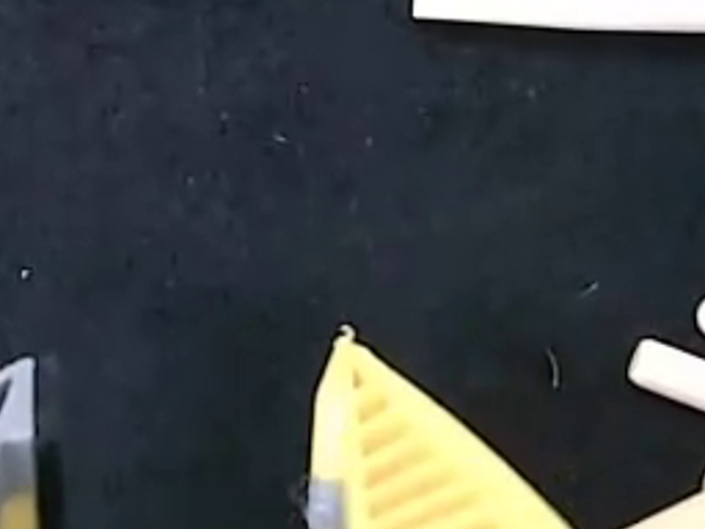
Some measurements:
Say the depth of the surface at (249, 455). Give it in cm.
Depth: 14.9 cm.
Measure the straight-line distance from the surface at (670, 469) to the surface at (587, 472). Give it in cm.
0.9 cm
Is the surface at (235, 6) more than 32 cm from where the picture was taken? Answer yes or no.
no
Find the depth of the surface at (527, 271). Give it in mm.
Its depth is about 156 mm.
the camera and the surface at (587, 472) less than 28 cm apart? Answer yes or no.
yes
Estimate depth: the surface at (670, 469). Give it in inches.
It's 6.0 in away.
